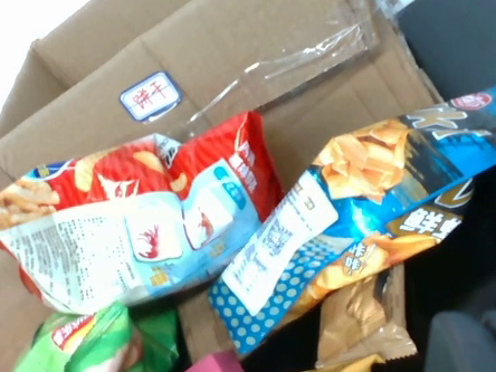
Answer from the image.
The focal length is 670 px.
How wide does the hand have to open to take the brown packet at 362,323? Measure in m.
0.048 m.
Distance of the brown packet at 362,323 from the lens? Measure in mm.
383 mm.
